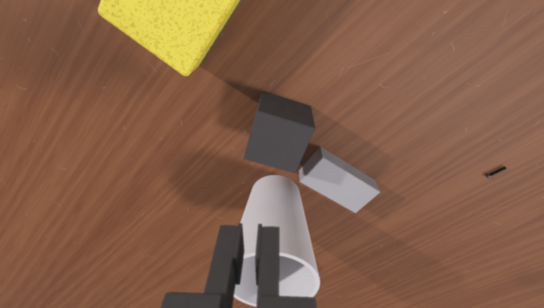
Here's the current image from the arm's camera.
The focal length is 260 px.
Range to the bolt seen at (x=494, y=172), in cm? 24.6 centimetres
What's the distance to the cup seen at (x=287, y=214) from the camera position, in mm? 213 millimetres
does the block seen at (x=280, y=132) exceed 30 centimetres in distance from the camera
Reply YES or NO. NO
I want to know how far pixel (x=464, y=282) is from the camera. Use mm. 343 millimetres
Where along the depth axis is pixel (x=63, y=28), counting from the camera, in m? 0.199 metres
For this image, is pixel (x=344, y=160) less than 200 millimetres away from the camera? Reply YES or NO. NO
